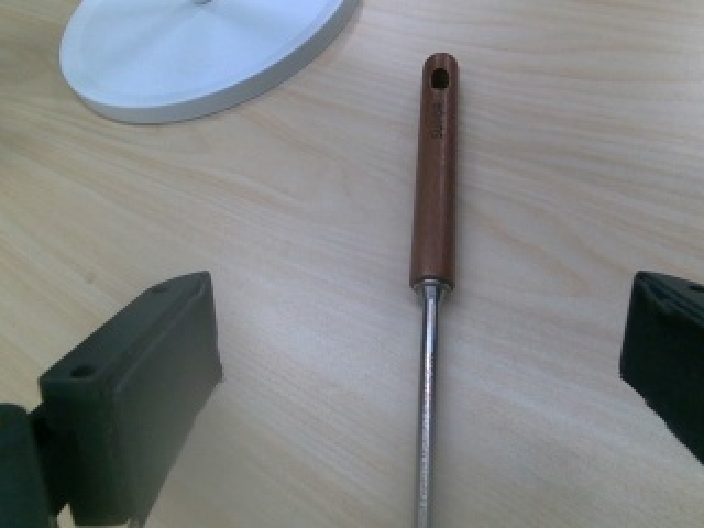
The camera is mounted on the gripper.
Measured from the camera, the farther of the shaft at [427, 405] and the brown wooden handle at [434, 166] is the brown wooden handle.
